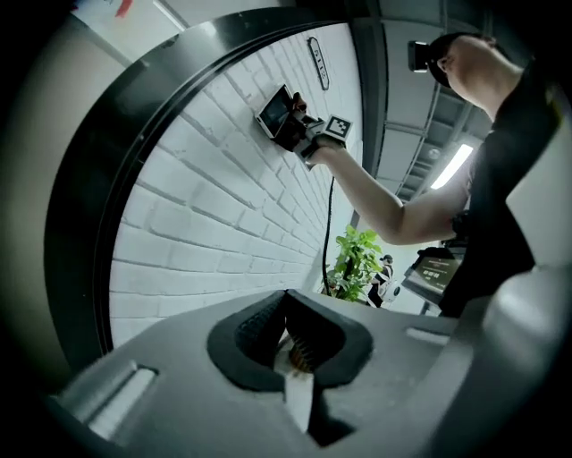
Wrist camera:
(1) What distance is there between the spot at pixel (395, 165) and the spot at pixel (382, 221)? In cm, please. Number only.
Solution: 277.5
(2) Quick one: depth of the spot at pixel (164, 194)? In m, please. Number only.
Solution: 0.173
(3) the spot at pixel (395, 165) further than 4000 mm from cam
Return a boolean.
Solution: false
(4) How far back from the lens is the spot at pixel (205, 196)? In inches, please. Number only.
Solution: 9.4
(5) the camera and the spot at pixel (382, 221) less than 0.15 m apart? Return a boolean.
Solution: false
